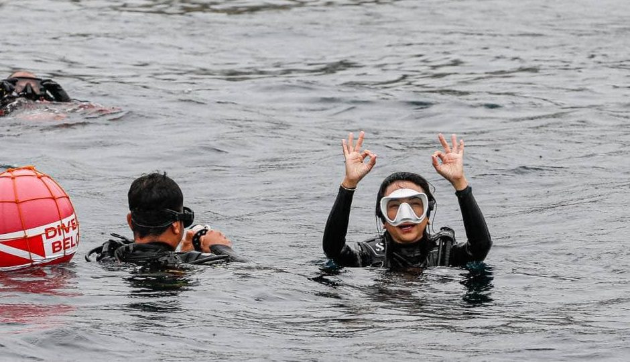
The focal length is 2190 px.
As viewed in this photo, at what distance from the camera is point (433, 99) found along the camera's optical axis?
115ft

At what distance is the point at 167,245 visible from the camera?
606 inches

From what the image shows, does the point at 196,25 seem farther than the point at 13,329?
Yes

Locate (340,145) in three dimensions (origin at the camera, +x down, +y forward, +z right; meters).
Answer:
(-0.47, 29.19, 0.34)

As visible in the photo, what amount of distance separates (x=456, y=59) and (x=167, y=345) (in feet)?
101

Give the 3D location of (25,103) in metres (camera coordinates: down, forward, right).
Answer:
(-1.10, 31.00, -4.09)

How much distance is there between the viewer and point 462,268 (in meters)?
16.9

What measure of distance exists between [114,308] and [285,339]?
154 centimetres

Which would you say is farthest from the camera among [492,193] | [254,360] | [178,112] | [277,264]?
[178,112]

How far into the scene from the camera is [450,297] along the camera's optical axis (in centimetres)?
1521

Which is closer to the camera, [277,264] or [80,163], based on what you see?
[277,264]

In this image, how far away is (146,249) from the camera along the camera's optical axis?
601 inches

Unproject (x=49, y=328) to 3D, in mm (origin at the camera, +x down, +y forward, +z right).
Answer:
(827, 12312, -1491)

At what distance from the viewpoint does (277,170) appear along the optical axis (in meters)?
26.4

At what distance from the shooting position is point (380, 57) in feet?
143

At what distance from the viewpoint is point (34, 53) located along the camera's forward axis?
45.1 metres

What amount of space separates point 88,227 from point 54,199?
676 centimetres

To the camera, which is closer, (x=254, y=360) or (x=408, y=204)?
(x=254, y=360)

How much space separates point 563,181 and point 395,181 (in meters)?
8.63

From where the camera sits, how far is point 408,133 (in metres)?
30.7

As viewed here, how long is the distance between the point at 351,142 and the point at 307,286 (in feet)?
4.07

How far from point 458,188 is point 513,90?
20956mm

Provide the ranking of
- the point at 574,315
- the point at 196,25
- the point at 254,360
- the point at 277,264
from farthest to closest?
the point at 196,25, the point at 277,264, the point at 574,315, the point at 254,360
